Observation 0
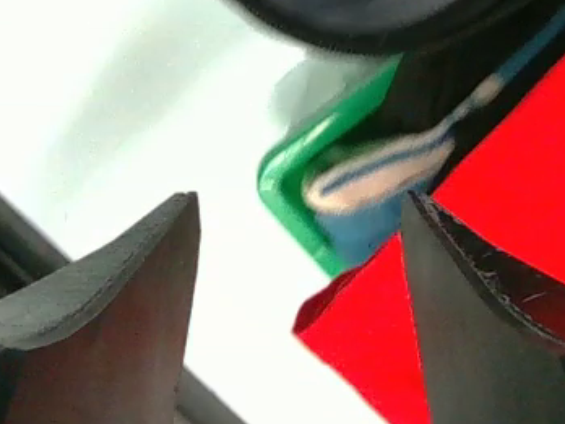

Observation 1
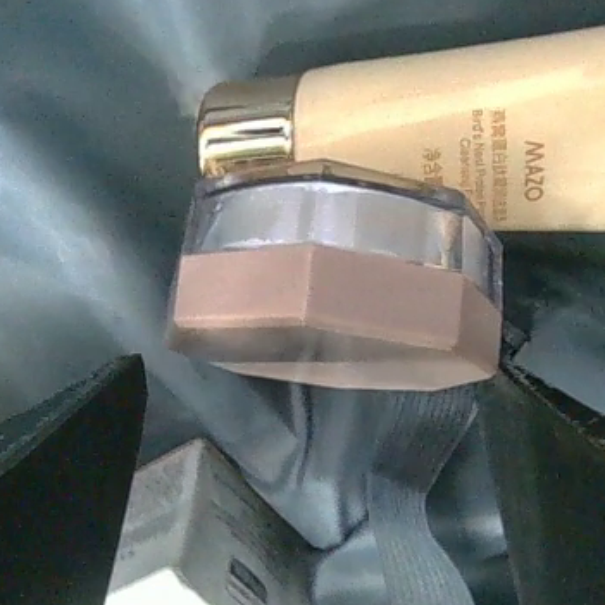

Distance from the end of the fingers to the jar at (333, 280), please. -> around 1.4 inches
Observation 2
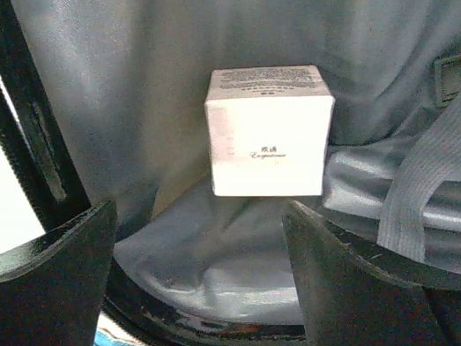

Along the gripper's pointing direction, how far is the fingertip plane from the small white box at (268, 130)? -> around 1.1 inches
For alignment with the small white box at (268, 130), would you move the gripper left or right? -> right
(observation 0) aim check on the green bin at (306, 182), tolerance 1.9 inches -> no
